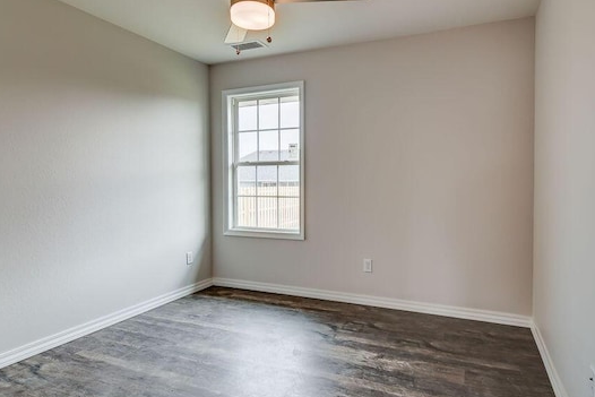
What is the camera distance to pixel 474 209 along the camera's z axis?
115 inches

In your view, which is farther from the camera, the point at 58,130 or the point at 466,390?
the point at 58,130

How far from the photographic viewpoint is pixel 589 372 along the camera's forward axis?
4.61 feet

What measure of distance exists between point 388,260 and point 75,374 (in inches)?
95.9

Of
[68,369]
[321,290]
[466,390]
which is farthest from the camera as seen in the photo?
[321,290]

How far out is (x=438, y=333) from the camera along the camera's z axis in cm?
272

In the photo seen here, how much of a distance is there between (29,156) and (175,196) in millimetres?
1315

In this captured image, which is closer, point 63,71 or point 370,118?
point 63,71

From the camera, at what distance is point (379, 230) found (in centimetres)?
330

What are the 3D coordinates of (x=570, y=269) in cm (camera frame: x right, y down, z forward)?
(133, 35, 169)

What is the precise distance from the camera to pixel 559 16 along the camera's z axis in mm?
1936

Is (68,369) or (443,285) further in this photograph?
(443,285)

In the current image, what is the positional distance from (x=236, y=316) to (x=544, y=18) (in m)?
3.24

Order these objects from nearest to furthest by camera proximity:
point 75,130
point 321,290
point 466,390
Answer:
point 466,390, point 75,130, point 321,290

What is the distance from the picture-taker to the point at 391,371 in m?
2.19

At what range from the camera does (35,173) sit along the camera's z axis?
260cm

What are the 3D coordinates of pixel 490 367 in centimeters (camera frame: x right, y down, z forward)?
(120, 105, 220)

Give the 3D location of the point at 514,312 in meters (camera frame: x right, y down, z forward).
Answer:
(1.75, 0.92, 2.84)

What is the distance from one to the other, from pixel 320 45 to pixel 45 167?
245 centimetres

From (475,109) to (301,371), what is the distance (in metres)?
2.39

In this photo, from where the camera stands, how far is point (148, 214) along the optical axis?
3.44 meters

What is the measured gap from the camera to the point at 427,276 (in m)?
3.12

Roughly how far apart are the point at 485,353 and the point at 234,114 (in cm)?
326
